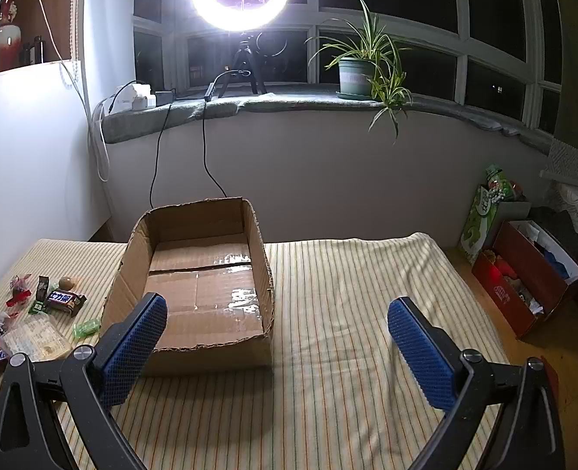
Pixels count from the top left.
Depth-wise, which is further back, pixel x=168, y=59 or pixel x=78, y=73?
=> The farther one is pixel x=168, y=59.
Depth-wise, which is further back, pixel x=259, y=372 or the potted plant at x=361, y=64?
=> The farther one is the potted plant at x=361, y=64.
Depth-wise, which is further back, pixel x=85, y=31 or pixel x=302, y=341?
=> The farther one is pixel x=85, y=31.
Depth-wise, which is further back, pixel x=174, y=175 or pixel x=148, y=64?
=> The farther one is pixel x=148, y=64.
